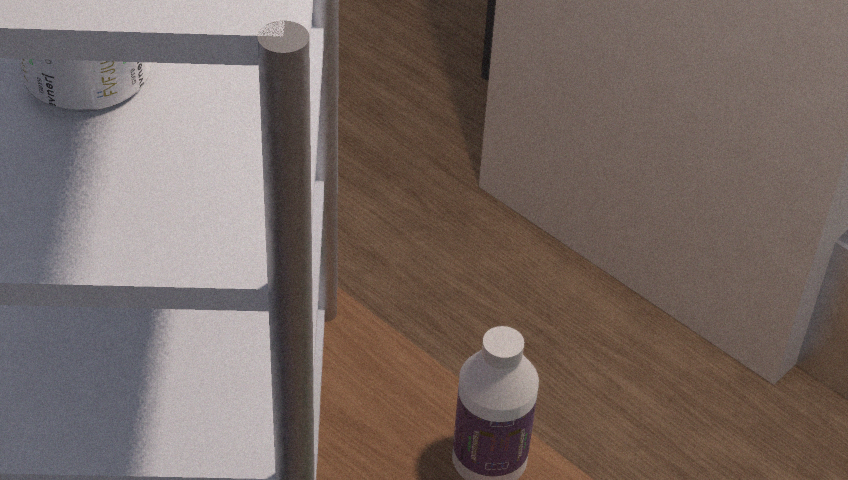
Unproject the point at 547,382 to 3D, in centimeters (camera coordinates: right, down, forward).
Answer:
(18.9, 21.8, 240.1)

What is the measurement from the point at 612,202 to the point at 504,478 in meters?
1.31

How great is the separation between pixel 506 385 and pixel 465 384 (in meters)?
0.03

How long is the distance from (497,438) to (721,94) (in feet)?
3.71

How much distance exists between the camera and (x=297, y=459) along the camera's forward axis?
799 mm

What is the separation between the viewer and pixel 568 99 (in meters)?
2.41

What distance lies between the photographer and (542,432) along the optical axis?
7.652ft

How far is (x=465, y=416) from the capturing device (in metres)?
1.17

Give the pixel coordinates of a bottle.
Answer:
(495, 409)

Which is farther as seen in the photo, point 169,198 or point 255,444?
point 255,444

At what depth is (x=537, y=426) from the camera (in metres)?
2.34

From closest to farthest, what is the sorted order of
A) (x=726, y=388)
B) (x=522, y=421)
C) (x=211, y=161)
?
(x=211, y=161)
(x=522, y=421)
(x=726, y=388)

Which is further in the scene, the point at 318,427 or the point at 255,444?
the point at 318,427

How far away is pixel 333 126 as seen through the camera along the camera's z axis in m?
1.17

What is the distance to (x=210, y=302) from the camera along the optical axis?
0.73 m

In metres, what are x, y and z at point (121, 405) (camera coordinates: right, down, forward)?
(-0.166, 0.091, 0.858)

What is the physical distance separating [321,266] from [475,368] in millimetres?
190

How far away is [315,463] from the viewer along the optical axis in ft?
3.93
